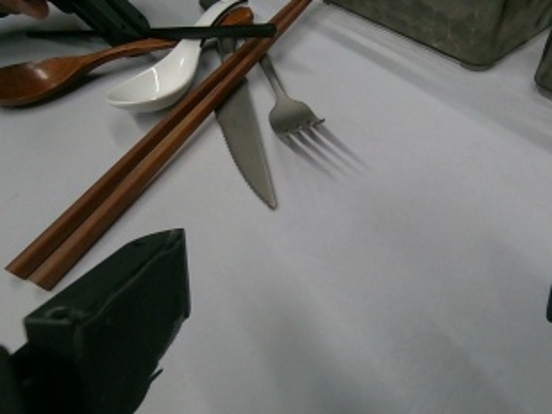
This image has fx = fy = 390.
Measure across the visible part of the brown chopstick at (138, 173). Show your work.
Actual size ≈ 17.7 cm
Opposite edges: (29, 277), (267, 51)
Size in pixels = √((267 - 29)² + (277 - 51)²) = 328 px
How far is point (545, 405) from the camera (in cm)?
11.3
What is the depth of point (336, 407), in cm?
12.0
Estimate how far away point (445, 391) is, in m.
0.12
